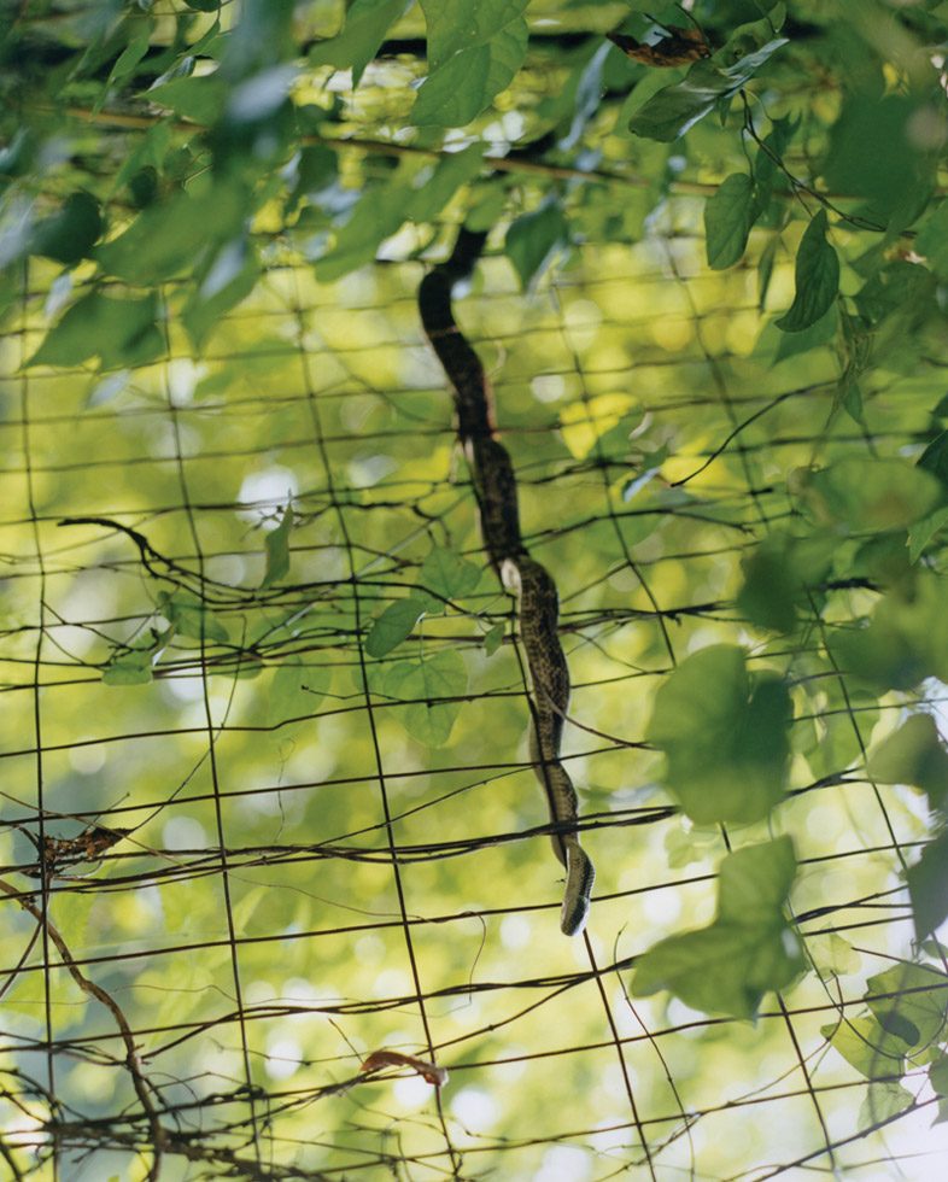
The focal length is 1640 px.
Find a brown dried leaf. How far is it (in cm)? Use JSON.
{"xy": [665, 47], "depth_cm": 137.8}
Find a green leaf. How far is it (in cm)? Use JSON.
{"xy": [733, 938], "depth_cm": 100.9}
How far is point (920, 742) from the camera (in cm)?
100.8
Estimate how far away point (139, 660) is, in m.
1.688
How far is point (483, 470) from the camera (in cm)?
182.3
